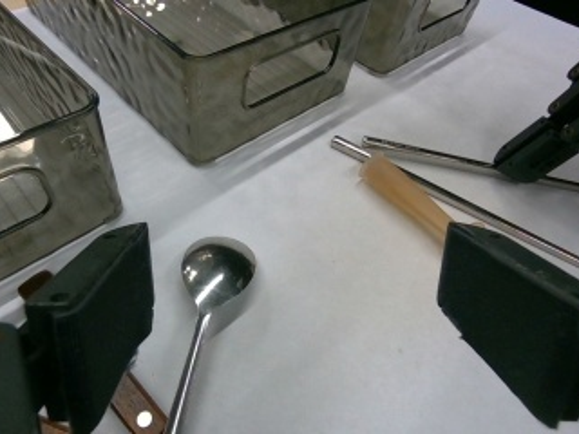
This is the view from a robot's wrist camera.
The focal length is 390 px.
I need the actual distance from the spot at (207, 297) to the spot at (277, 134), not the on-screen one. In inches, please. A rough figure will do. ~5 in
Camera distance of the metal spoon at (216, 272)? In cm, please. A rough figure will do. 20 cm or so.
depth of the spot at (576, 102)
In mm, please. About 251 mm from the camera.
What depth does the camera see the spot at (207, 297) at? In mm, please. I'd say 185 mm.
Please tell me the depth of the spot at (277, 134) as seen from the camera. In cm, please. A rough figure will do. I'd say 28 cm.
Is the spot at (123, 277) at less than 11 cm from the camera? yes
